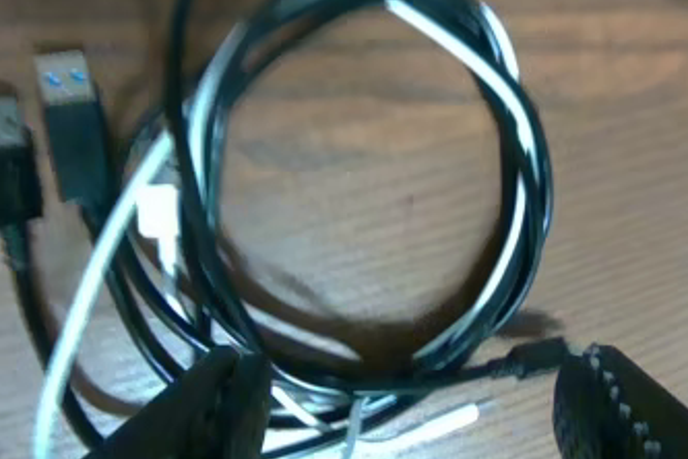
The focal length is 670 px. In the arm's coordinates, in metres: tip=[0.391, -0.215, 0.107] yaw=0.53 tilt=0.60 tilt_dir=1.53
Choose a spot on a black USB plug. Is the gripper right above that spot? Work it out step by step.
Black USB plug: pixel (3, 156)
Spot straight below the gripper: (279, 271)
Offset right in the image ≈ -0.074 m
Offset up in the image ≈ 0.033 m
Image right, in the arm's axes = (cos(yaw), sin(yaw)) = (cos(0.53), sin(0.53)) = (0.863, 0.506)
Image up, in the arm's axes = (-sin(yaw), cos(yaw)) = (-0.506, 0.863)
Move = offset right · image right + offset up · image up = -0.074 · (0.863, 0.506) + 0.033 · (-0.506, 0.863) = (-0.081, -0.009) m
New position = tip + move = (0.391, -0.215) + (-0.081, -0.009) = (0.310, -0.224) m
Distance to move = √((-0.081)² + (-0.009)²) = 0.081 m
Lined up (within 0.02 m)? 0.081 ≥ 0.02, so no
